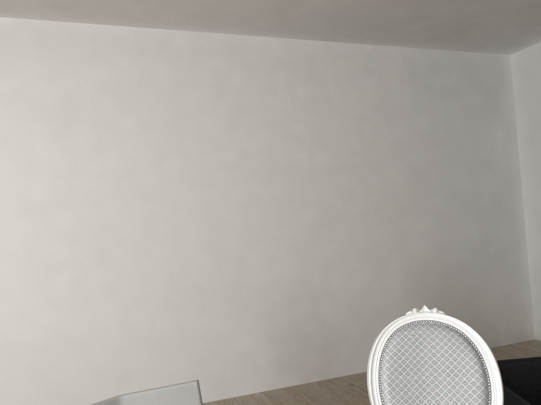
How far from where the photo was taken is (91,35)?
9.30 feet

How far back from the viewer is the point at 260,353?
3068mm

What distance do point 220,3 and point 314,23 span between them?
2.21 feet

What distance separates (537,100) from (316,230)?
2.11 meters

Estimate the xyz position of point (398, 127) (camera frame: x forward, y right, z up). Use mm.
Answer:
(3524, 960, 562)

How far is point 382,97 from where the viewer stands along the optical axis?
3.50 meters

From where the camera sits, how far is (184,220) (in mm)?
2957

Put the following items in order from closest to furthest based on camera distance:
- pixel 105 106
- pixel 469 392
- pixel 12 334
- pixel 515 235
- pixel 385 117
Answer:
pixel 469 392 < pixel 12 334 < pixel 105 106 < pixel 385 117 < pixel 515 235

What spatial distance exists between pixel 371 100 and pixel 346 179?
63 cm

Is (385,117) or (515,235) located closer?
(385,117)

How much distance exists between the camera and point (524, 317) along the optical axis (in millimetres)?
3821

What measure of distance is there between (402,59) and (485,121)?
88 cm

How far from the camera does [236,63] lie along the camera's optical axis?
3.13m

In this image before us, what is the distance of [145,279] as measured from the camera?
285 cm

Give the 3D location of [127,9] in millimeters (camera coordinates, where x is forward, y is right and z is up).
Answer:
(2687, -820, 1108)

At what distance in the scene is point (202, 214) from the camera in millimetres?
2995

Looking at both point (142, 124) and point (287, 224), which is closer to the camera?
point (142, 124)

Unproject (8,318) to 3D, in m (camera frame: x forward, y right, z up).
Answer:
(2.60, -1.45, -0.65)

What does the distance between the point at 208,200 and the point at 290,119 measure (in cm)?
81

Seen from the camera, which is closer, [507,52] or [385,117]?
[385,117]

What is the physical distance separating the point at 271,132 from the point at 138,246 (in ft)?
3.78

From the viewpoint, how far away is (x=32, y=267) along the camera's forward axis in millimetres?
2656

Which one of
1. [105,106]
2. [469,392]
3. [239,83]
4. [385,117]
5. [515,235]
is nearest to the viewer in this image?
[469,392]
